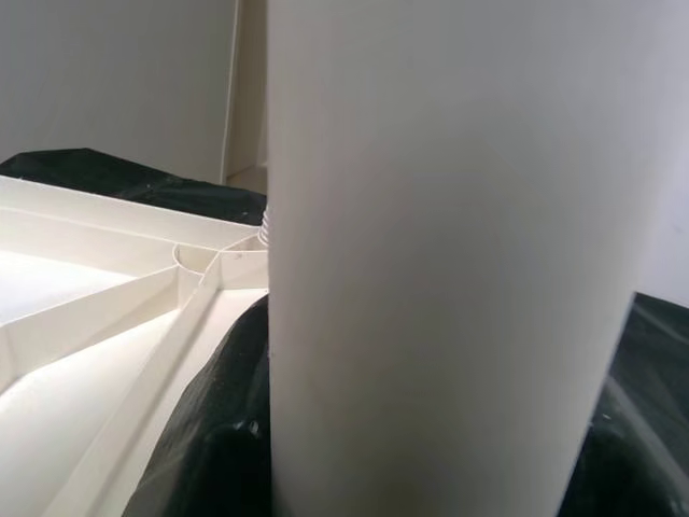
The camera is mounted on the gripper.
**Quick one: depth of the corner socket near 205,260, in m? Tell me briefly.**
The depth of the corner socket near 205,260 is 0.28 meters.

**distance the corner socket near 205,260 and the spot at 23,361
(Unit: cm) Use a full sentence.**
Measured in 3D, the distance from the corner socket near 205,260 to the spot at 23,361 is 11 centimeters.

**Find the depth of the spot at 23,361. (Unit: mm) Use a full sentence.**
From the lens, the spot at 23,361 is about 193 millimeters away.

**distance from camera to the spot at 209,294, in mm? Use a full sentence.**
The distance from the camera to the spot at 209,294 is 261 millimeters.

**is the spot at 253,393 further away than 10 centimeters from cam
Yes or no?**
No.

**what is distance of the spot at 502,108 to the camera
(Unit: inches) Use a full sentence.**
The estimated depth of the spot at 502,108 from the camera is 2 inches.

